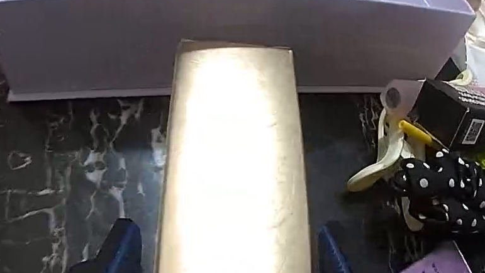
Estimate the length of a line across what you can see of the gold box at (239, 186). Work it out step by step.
Physical span ≈ 4.3 cm
Edges: (164, 180), (306, 192)
Span in the image = √((306 − 164)² + (192 − 180)²) = 143 px
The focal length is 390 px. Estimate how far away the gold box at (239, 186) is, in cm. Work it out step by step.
Distance from the camera = focal length × physical span / span in the image = 390 × 4.3 / 143 = 11.7 cm
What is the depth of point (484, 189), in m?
0.123
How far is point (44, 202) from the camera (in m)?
0.140
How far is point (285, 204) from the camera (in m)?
0.111
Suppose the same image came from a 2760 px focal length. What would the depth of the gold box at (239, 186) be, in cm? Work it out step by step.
Distance from the camera = focal length × physical span / span in the image = 2760 × 4.3 / 143 = 83.0 cm
